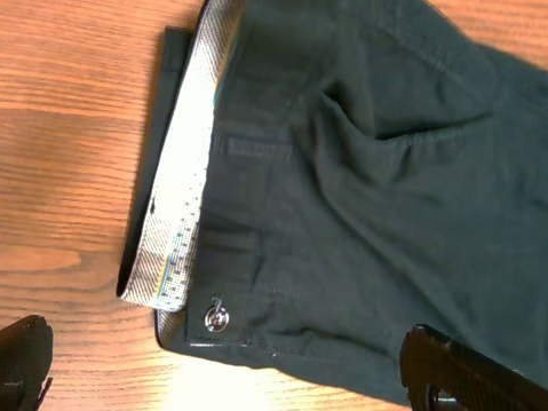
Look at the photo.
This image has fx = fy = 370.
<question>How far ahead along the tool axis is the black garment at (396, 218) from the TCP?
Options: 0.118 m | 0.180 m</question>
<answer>0.180 m</answer>
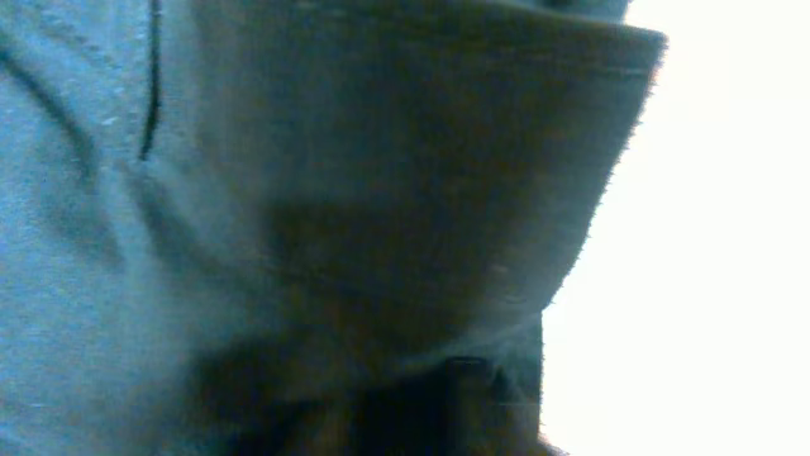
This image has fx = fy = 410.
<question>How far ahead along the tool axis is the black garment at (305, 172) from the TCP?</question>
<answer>0.014 m</answer>
